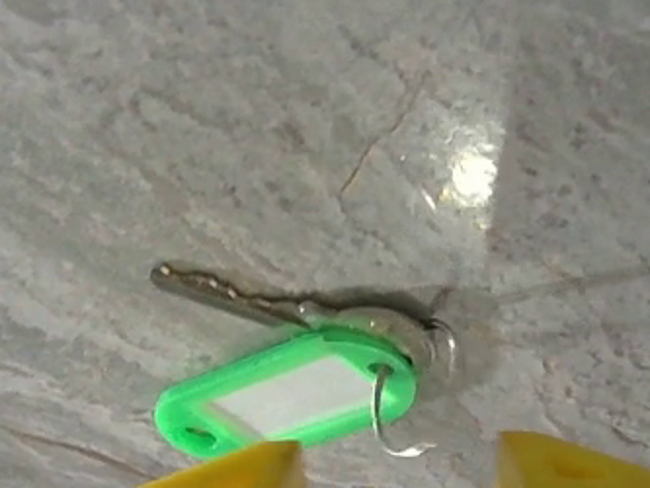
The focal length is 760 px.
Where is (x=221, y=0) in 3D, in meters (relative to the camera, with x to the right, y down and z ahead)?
(-0.011, -0.026, 0.080)

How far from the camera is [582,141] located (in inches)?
3.39

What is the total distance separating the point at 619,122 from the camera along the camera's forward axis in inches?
3.29

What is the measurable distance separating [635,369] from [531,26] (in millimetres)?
60

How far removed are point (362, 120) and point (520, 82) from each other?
1.9cm

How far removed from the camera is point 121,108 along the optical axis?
0.092 meters

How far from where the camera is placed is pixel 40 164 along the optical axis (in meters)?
0.100

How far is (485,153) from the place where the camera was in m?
0.089

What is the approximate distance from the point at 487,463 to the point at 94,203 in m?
0.080

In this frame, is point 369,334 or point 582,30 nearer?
point 582,30

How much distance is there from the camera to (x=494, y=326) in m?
0.110

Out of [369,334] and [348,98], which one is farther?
[369,334]

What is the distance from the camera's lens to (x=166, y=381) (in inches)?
5.09

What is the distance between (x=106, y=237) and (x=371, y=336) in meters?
0.040

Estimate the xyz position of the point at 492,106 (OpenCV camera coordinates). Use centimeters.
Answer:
(1.9, -1.6, 8.4)

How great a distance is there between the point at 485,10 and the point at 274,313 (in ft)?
0.183

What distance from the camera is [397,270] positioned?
10.4 centimetres

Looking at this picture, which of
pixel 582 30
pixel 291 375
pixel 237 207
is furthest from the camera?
pixel 291 375

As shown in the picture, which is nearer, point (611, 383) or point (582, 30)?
point (582, 30)

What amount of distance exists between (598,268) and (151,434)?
84mm

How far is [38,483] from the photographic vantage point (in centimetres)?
15.8

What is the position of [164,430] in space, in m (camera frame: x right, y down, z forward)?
(-0.027, 0.032, 0.137)

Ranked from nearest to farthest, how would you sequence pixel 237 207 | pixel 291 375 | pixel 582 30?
pixel 582 30 < pixel 237 207 < pixel 291 375
